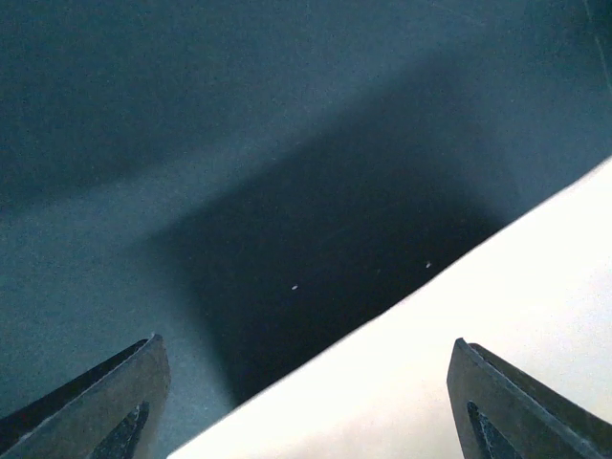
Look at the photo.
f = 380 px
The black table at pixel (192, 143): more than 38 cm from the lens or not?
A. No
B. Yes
A
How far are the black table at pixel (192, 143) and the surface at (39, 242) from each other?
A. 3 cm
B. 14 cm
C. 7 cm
C
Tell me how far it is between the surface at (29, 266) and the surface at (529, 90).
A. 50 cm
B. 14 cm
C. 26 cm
C
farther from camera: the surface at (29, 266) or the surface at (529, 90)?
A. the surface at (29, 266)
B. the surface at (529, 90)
B
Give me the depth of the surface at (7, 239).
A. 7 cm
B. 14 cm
B
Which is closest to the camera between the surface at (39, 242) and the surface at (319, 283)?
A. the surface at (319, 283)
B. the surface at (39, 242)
B
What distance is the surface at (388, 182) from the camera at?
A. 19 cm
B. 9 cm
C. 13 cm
A
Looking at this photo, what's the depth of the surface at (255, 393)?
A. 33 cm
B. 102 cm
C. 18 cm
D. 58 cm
C
